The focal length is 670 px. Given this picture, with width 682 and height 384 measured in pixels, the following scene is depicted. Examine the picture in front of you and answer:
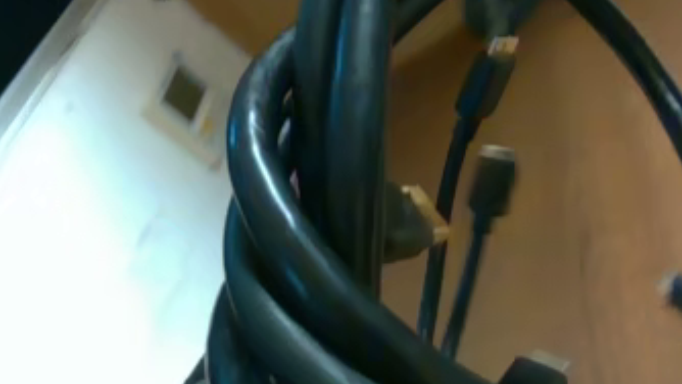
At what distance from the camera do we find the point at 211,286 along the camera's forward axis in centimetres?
79.9

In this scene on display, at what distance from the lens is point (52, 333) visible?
629 mm

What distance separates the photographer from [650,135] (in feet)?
1.953

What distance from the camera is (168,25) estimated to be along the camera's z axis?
35.90 inches

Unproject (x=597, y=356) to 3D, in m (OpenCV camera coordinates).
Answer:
(0.192, 0.122, 0.516)

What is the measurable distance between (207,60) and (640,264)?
64.1 centimetres

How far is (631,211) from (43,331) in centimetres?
53.6

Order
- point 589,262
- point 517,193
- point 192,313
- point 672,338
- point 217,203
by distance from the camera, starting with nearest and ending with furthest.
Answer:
1. point 672,338
2. point 589,262
3. point 517,193
4. point 192,313
5. point 217,203

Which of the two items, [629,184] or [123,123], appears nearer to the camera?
[629,184]

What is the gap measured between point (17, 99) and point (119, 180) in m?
0.144

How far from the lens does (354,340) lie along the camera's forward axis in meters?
0.070

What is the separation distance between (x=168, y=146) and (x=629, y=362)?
57.0 centimetres

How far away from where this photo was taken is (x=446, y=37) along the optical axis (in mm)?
942

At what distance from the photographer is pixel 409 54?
99.0cm

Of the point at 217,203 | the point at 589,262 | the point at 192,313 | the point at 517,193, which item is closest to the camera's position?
the point at 589,262

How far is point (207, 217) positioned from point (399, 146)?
0.857ft

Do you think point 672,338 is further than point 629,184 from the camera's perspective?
No

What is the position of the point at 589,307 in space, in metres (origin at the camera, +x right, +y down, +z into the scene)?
(0.196, 0.090, 0.542)

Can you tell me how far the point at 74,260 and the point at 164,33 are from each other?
365 millimetres

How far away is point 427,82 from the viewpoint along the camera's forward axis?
906 mm

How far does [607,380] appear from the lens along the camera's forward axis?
0.499 m

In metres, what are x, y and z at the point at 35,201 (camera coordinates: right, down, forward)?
(-0.309, 0.009, 0.664)

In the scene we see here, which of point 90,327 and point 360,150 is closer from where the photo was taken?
point 360,150
